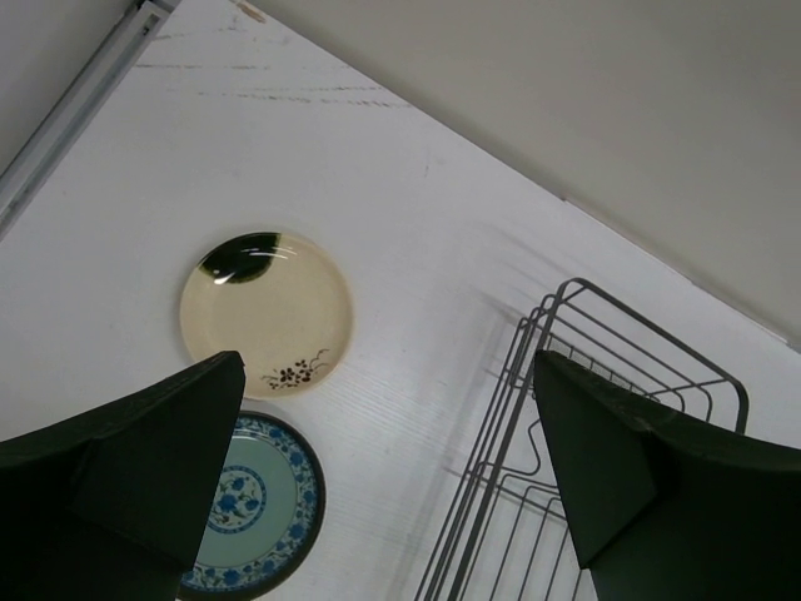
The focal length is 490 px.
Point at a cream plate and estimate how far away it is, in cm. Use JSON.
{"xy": [265, 297], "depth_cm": 44.7}
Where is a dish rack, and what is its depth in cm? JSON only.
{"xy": [505, 547], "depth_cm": 48.9}
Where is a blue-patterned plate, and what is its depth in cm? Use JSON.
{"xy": [265, 518], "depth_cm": 41.2}
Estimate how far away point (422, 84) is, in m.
0.530
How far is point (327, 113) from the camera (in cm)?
50.8
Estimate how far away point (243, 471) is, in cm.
41.2
